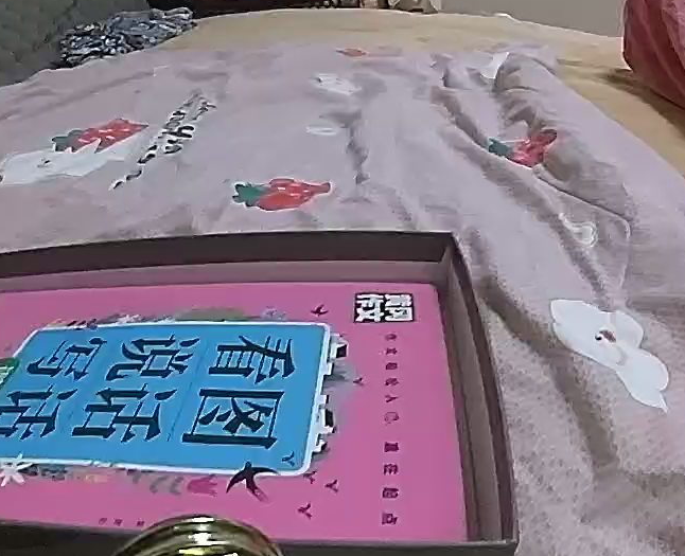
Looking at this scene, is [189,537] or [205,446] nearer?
[189,537]

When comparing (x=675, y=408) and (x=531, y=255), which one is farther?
(x=531, y=255)

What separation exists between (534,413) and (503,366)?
0.113 feet

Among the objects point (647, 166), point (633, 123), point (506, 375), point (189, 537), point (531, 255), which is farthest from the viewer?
point (633, 123)

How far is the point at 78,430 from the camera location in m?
0.259

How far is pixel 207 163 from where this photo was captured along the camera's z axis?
1.797ft

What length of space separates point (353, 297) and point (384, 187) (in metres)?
0.157

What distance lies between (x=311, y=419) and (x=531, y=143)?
0.422 metres

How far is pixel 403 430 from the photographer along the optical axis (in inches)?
10.13

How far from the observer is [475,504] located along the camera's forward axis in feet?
0.703

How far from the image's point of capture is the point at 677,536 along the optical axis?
212 millimetres

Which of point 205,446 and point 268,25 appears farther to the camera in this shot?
point 268,25

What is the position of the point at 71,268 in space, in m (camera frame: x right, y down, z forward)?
(-0.169, -0.011, 0.388)

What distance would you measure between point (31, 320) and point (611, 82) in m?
0.962

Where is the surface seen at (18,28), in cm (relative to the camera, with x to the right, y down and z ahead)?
(-62.2, -56.2, 116.9)

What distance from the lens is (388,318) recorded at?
34.0 centimetres

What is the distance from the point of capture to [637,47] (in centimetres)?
92.5

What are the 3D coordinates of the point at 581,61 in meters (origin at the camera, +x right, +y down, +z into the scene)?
(0.452, -0.424, 1.123)

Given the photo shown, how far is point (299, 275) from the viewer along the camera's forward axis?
0.381 meters

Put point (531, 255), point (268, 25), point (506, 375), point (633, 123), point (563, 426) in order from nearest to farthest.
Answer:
point (563, 426)
point (506, 375)
point (531, 255)
point (633, 123)
point (268, 25)

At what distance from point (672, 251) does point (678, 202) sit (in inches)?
6.62

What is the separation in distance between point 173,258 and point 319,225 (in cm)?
10.6

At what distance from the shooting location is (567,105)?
620 mm
